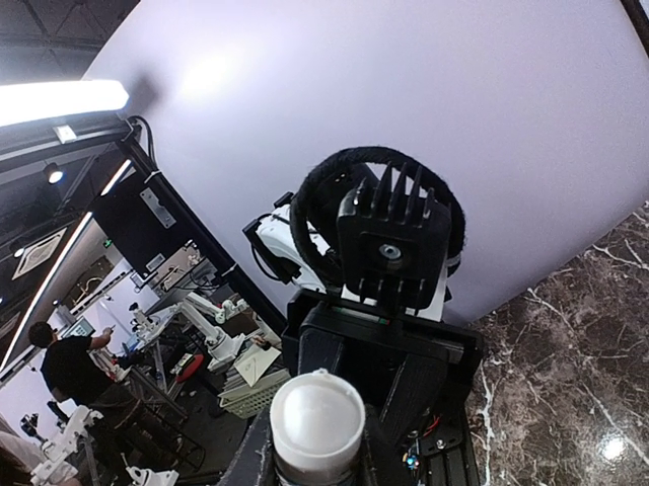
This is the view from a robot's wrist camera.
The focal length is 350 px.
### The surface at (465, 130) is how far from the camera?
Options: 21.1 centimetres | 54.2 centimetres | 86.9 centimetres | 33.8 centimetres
54.2 centimetres

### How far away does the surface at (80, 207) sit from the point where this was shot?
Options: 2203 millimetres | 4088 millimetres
4088 millimetres

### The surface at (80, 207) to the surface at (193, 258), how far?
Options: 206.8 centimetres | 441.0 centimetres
441.0 centimetres

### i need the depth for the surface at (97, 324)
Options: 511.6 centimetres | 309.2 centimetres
309.2 centimetres

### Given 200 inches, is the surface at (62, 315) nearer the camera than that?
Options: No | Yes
Yes

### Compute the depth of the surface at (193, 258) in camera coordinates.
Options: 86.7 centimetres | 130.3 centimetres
86.7 centimetres

